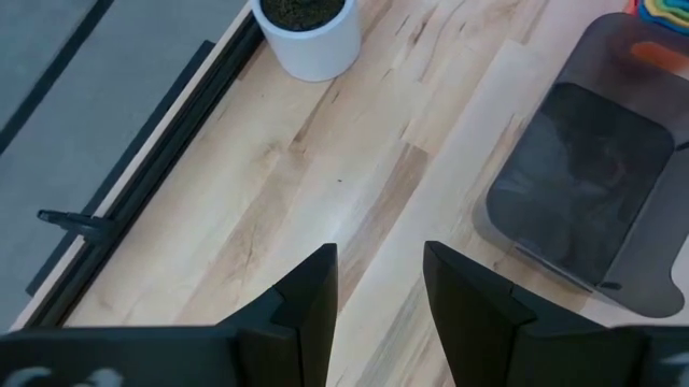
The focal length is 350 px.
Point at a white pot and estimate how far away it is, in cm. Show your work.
Location: (317, 53)
Edge pixels: (268, 40), (360, 40)
Apparent size = 360 − 268 = 92 px
Physical size ≈ 9.0 cm
Depth = focal length × physical size ÷ apparent size = 350 × 9.0 ÷ 92 = 34.2 cm
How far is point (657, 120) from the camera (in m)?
0.32
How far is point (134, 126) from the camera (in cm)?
144.1
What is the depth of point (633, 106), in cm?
32.7
